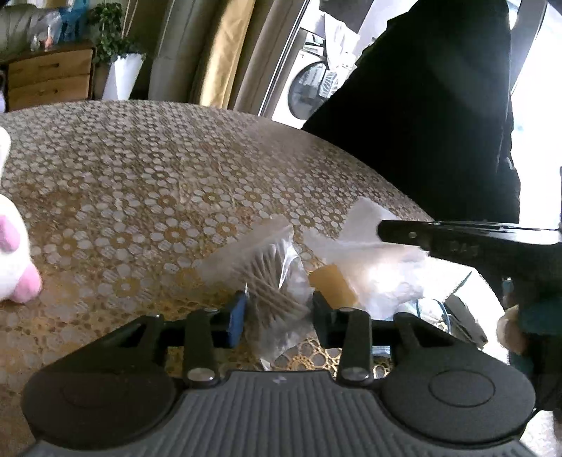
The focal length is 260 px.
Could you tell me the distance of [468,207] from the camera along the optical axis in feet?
1.798

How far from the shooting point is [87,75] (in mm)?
900

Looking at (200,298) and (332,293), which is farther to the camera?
(200,298)

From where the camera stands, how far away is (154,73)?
3.995 ft

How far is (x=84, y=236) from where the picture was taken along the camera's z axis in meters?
0.171

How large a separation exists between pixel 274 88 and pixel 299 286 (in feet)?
5.050

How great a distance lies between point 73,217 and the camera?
17.7 centimetres

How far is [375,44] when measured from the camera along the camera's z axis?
0.553 m

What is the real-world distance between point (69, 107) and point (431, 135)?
0.750 metres

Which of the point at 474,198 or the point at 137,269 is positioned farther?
the point at 474,198

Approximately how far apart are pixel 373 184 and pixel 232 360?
0.404 metres

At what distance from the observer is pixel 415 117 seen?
1.712ft

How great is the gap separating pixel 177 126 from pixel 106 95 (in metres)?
1.248

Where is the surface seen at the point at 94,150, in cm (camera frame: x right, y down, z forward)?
(-22.3, -10.1, 25.0)

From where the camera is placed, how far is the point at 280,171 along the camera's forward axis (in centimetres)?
35.2

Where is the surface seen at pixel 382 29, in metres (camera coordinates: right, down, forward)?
(0.882, -1.730, 1.584)

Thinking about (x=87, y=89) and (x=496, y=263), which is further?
(x=87, y=89)
